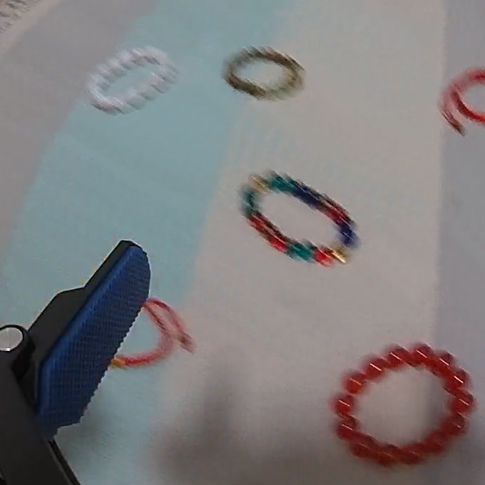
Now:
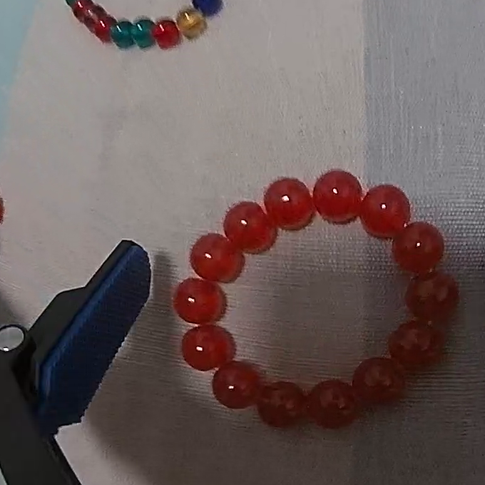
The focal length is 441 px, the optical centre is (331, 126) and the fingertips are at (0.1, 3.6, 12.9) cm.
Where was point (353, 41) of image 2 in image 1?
[433, 282]
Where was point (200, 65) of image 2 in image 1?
[347, 282]
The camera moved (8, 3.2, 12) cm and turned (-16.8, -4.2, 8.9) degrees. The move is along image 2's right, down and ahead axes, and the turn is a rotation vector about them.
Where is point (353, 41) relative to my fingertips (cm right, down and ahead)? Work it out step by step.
Same point in image 1: (433, 282)
Lens distortion: too large to triangulate
Depth ≈ 13.7 cm
Right of the camera = (x - centre x) * depth / focal length = (353 - 331) * 13.7 / 441 = 0.7 cm
Down from the camera = (y - centre y) * depth / focal length = (41 - 126) * 13.7 / 441 = -2.6 cm
Offset = (right, down, depth) - fingertips = (0.7, -2.6, 13.7) - (0.1, 3.6, 12.9) = (0.6, -6.2, 0.8) cm
Between the fingers? no
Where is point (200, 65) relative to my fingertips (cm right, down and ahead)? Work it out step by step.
Same point in image 1: (347, 282)
Lens distortion: small
Corrected for the turn = (347, 282) rotated by (16.8, 4.2, -8.9) degrees = (391, 141)
Parallax in x = 391 - 200 = 191 px
Pixels from centre = 391 - 331 = 60 px
Depth = (focal length * move right - pixels from centre * move ahead) / parallax = (441 * 8 - 60 * 12) / 191 = (3528 - 720) / 191 = 2808 / 191 = 14.7 cm
Right of the camera = (x - centre x) * depth / focal length = (200 - 331) * 14.7 / 441 = -4.4 cm
Down from the camera = (y - centre y) * depth / focal length = (65 - 126) * 14.7 / 441 = -2.0 cm
Offset = (right, down, depth) - fingertips = (-4.4, -2.0, 14.7) - (0.1, 3.6, 12.9) = (-4.5, -5.6, 1.8) cm
Between the fingers? no
